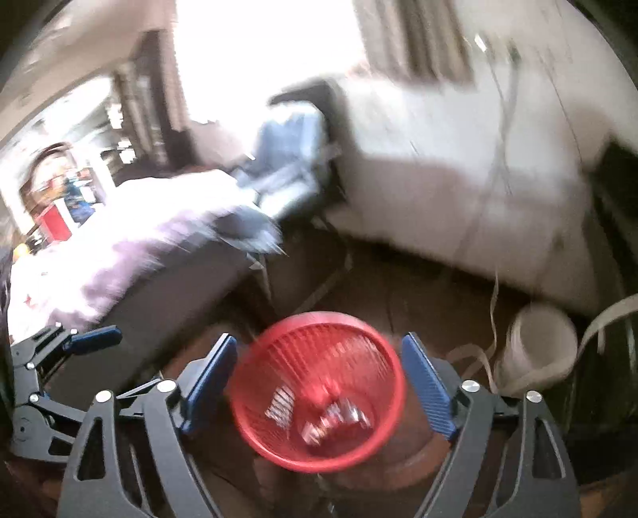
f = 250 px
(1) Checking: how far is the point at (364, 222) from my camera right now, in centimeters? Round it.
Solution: Somewhere near 114 centimeters.
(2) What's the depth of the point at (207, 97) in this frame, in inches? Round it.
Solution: About 43 inches from the camera.
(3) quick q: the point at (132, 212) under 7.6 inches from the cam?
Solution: No
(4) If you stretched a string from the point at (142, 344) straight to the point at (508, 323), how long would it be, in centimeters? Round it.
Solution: It's about 114 centimeters.
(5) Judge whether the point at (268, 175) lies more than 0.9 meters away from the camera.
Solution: Yes
